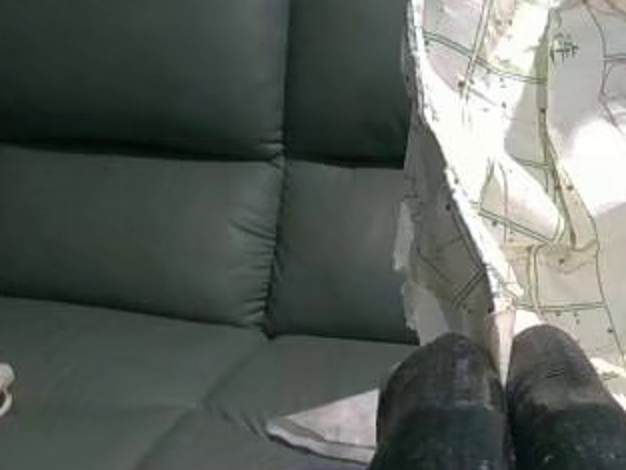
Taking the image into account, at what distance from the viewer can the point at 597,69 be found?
0.158m

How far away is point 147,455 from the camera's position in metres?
0.821

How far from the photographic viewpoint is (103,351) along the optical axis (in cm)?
103.9

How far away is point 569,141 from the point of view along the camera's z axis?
0.504 ft

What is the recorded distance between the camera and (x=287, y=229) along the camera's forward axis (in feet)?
3.881

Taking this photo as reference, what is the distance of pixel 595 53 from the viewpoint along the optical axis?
157mm

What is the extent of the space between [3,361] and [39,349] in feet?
0.147

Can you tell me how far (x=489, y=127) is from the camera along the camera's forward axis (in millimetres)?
147

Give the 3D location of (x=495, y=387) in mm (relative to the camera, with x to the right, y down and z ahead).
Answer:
(18, 15, 80)

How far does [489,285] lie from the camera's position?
0.109 m

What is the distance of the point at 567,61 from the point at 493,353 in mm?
81

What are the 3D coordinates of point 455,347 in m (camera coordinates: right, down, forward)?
(0.015, 0.012, 0.085)

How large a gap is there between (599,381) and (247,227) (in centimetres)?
111.9

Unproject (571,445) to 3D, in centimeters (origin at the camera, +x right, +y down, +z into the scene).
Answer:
(2.2, 1.8, 6.5)

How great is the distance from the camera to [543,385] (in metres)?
0.080

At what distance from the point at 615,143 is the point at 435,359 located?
92mm
